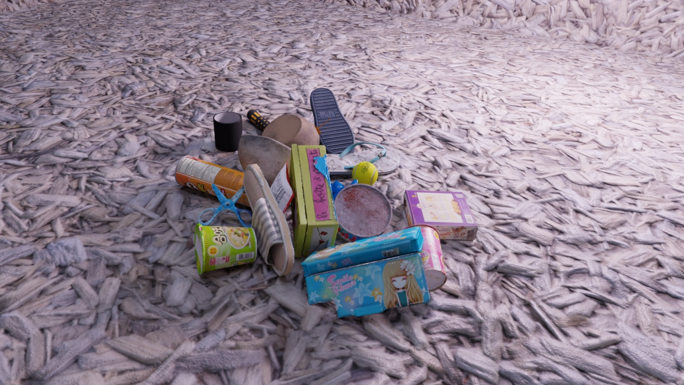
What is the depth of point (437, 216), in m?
1.123
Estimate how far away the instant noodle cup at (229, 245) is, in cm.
96.5
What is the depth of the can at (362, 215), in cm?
107.3
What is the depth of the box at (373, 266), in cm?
90.5
